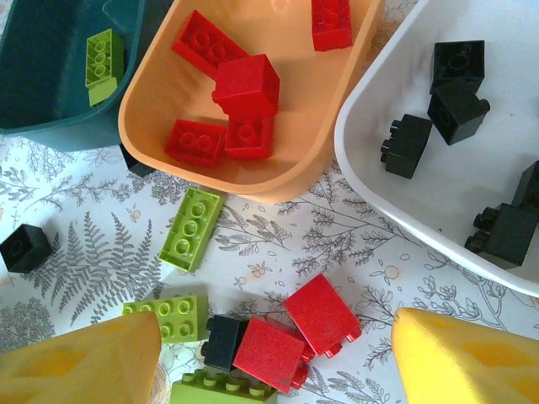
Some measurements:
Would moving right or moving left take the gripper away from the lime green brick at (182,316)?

right

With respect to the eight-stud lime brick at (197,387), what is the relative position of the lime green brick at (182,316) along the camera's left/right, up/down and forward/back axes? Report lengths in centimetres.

left by 1.7 centimeters, up by 3.6 centimeters, forward by 2.9 centimeters

